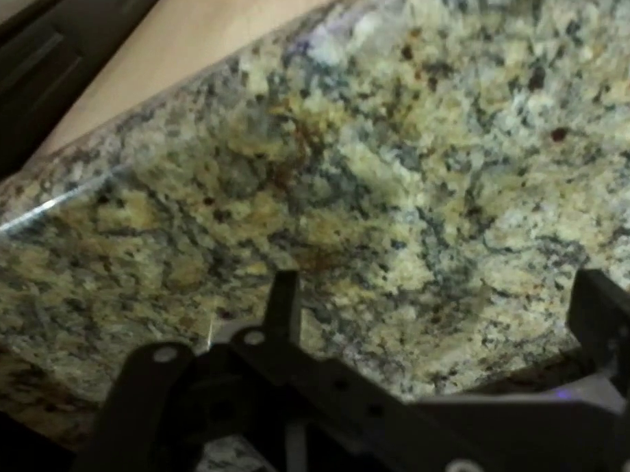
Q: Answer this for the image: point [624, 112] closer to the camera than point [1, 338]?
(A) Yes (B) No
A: A
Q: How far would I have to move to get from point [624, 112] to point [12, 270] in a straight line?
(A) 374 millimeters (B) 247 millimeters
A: B
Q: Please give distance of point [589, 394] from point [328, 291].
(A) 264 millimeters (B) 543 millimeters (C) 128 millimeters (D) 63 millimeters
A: C
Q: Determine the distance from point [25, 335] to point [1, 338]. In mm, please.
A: 11 millimeters.
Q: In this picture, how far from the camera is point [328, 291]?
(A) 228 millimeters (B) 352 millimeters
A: A
